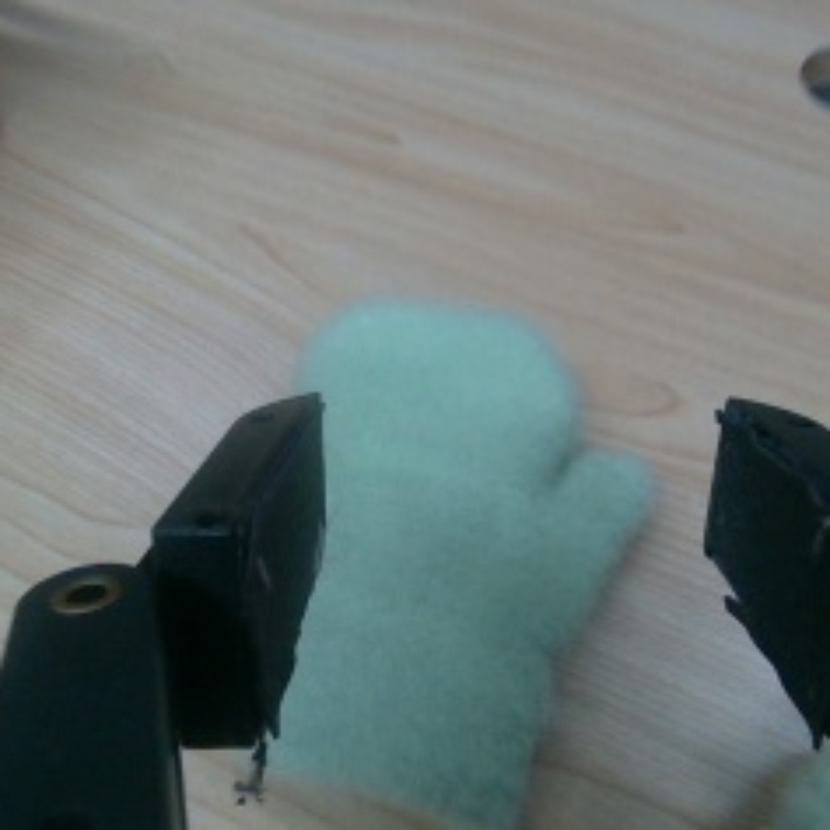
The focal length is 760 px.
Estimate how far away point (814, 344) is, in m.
0.213
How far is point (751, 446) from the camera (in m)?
0.089
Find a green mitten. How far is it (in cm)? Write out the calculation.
Location: (488, 516)
Opposite edges: (356, 787), (513, 323)
Span in pixels = sqrt((513 - 356)^2 + (787 - 323)^2) = 490 px
Physical span ≈ 10.6 cm
Distance from the camera = focal length * physical span / span in pixels = 760 * 10.6 / 490 = 16.4 cm
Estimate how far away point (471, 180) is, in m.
0.246
